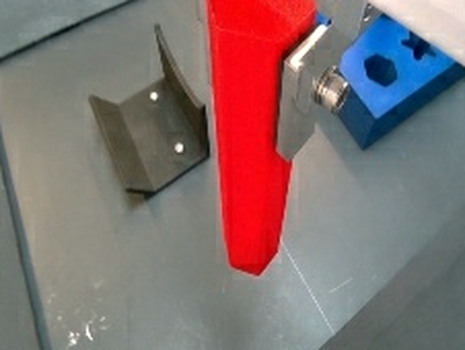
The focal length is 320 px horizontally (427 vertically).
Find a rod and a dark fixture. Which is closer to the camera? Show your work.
Rod: at (249, 151), depth: about 14.1 cm
Dark fixture: at (151, 138), depth: about 40.9 cm
Comparison: 14.1 < 40.9
Answer: rod
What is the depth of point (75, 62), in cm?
47.2
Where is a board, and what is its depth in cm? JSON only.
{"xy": [381, 106], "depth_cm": 37.7}
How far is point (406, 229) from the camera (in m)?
0.368
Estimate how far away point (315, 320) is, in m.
0.327
